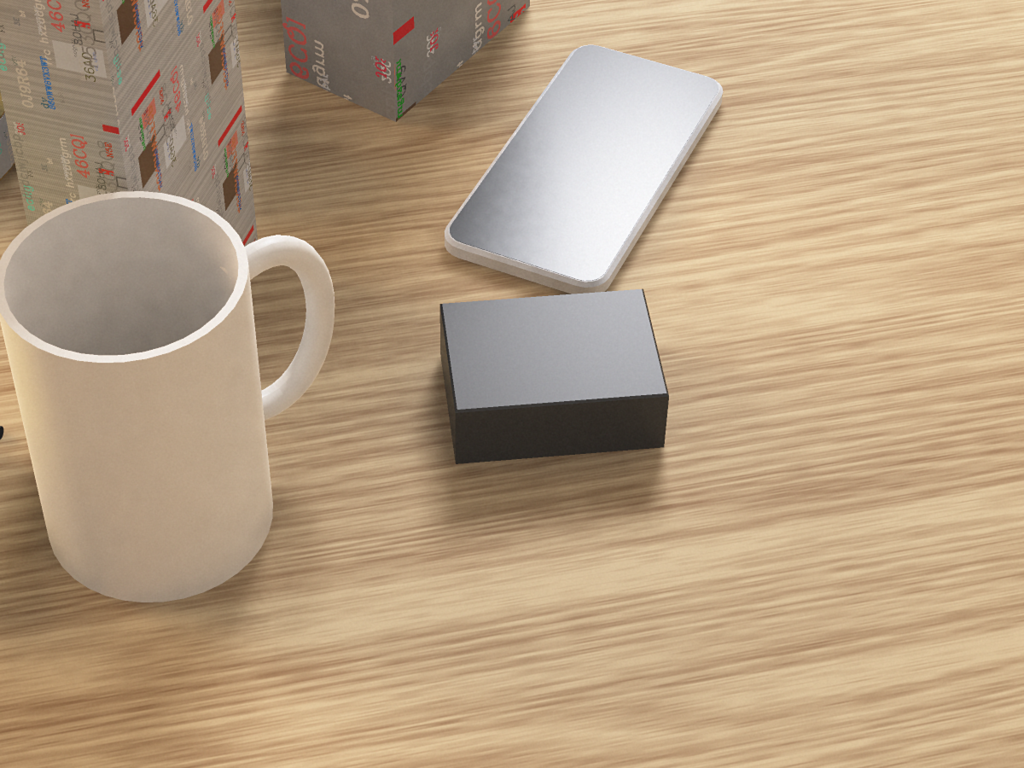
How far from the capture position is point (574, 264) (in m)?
0.81

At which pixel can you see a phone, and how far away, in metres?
(584, 171), 0.844 metres

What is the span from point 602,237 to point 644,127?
0.233ft

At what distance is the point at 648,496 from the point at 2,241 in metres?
0.28

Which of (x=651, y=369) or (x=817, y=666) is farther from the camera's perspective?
(x=651, y=369)

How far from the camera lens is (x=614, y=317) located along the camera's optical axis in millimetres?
757

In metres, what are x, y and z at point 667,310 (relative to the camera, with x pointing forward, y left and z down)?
(0.800, -0.060, -0.028)

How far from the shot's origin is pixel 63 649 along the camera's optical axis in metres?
0.68

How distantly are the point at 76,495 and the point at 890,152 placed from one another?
1.254ft

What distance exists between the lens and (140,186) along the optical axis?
0.69 m

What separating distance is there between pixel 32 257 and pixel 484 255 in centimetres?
20.6

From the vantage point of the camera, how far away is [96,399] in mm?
628

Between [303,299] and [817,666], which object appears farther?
[303,299]

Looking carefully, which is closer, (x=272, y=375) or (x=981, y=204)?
(x=272, y=375)

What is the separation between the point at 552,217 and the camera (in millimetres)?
824

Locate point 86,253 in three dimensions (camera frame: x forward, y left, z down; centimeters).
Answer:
(67.9, 13.8, -4.3)

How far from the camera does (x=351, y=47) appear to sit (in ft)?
2.83

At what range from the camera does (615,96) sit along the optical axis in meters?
0.88

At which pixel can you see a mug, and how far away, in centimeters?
(158,419), 63.7 centimeters
